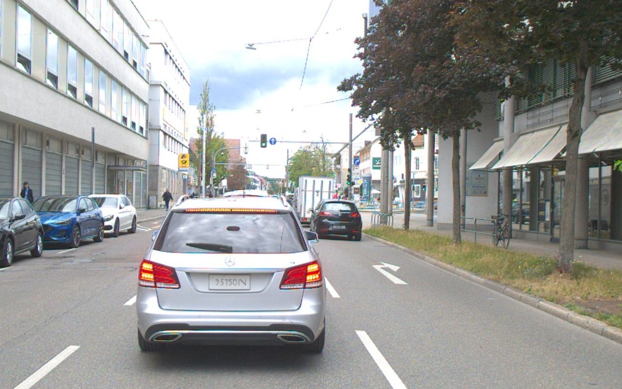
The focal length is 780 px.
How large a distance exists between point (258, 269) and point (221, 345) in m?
0.70

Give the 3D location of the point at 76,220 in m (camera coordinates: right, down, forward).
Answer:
(-6.63, 0.70, 21.71)

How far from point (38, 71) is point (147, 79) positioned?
3414 cm

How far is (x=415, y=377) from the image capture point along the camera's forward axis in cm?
681

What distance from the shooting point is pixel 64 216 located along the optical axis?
21.6 meters

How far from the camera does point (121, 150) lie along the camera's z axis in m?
46.9

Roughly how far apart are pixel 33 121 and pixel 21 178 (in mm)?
2763

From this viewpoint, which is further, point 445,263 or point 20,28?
point 20,28

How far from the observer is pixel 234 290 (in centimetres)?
679

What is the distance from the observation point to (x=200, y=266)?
6704 millimetres

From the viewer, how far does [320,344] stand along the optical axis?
24.3 ft

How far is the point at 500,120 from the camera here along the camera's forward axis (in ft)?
116

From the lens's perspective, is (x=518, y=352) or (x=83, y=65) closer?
(x=518, y=352)

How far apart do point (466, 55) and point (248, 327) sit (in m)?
15.5

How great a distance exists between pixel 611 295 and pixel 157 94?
55.9 metres

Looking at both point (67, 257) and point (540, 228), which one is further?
point (540, 228)

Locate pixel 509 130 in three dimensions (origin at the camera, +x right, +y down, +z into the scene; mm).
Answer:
(8040, -2487, 32118)

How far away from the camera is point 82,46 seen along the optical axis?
120 ft

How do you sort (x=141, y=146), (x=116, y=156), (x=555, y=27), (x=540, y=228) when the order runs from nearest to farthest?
(x=555, y=27) < (x=540, y=228) < (x=116, y=156) < (x=141, y=146)

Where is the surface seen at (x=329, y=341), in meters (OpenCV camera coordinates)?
(0.18, 1.36, 7.53)

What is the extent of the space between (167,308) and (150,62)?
6013cm

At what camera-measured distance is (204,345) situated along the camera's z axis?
6.61m

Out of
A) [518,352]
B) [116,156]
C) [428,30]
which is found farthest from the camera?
[116,156]
